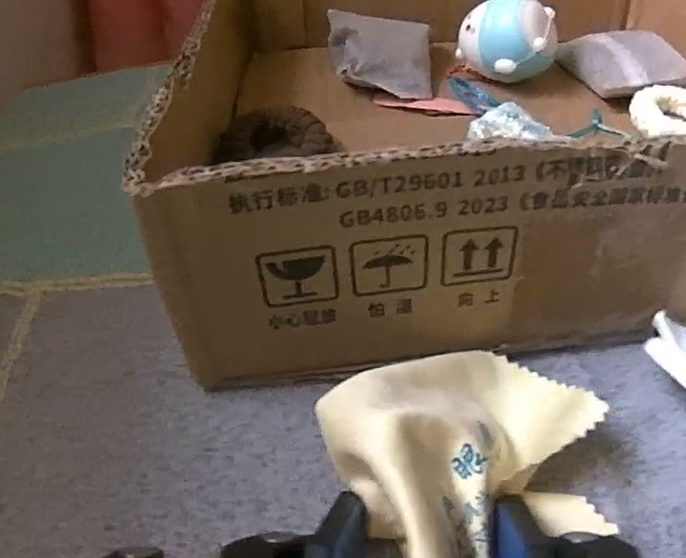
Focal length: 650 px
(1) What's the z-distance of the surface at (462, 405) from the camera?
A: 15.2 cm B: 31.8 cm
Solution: A: 15.2 cm
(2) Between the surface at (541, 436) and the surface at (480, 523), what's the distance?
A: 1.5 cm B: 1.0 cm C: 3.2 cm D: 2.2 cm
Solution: C: 3.2 cm
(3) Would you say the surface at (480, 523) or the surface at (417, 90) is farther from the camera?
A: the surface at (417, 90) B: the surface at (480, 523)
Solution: A: the surface at (417, 90)
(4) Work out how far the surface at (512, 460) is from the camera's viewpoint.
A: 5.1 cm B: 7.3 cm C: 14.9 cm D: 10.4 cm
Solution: C: 14.9 cm
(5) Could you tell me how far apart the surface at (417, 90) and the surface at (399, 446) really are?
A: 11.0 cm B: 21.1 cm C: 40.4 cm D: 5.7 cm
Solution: B: 21.1 cm
